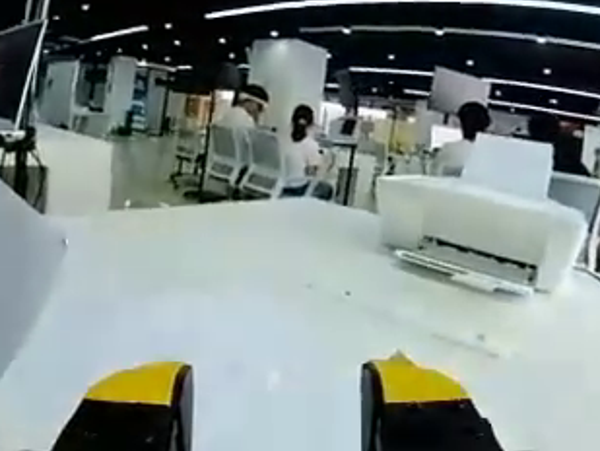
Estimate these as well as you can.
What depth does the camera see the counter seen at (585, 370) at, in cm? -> 37.5 centimeters
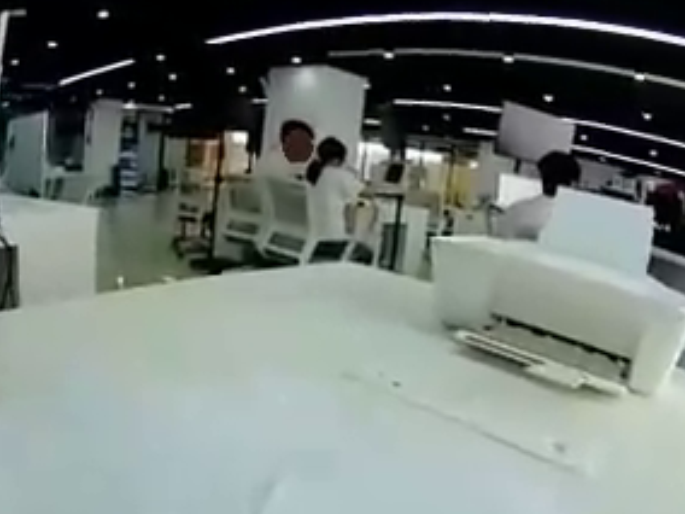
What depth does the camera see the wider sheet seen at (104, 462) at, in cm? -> 32.6 centimeters
